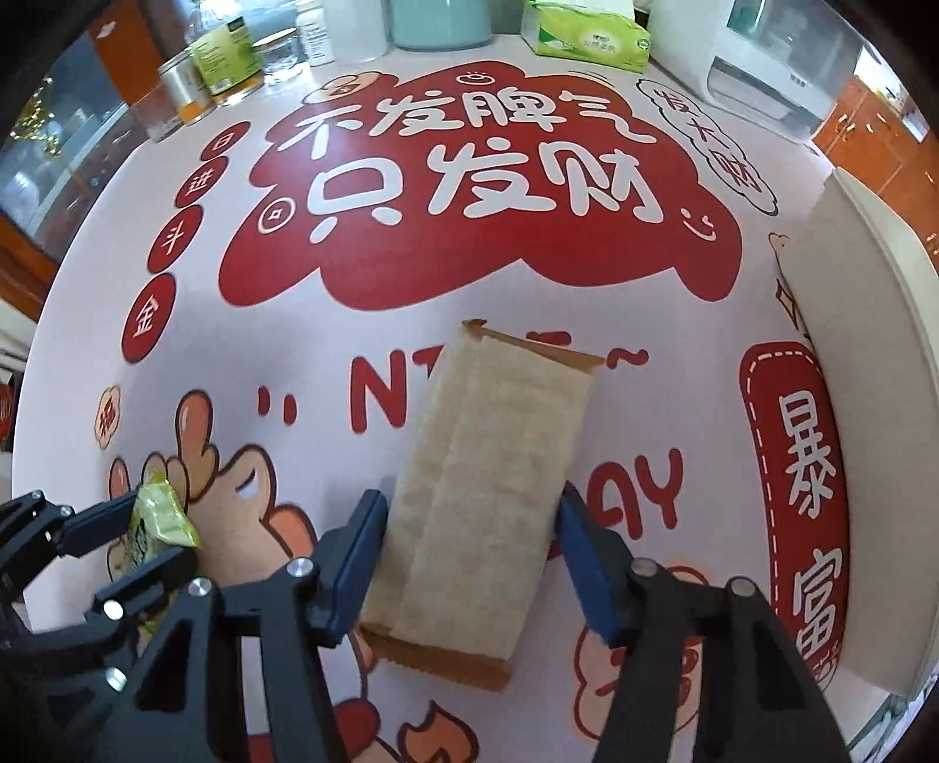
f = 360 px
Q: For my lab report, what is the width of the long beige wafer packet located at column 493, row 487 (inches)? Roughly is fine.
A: 2 in
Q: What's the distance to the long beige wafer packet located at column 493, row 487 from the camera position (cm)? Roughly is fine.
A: 11 cm
